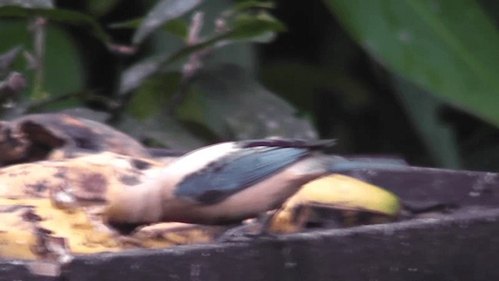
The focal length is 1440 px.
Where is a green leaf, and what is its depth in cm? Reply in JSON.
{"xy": [217, 40], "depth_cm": 89.6}
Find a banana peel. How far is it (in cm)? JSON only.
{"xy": [336, 200], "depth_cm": 66.8}
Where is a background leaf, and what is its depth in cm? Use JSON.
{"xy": [243, 107], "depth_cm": 94.8}
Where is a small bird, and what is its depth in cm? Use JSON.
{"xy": [231, 181], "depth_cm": 64.4}
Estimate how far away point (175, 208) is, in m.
0.635
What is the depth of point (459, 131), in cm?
123.4
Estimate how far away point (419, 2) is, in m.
1.032
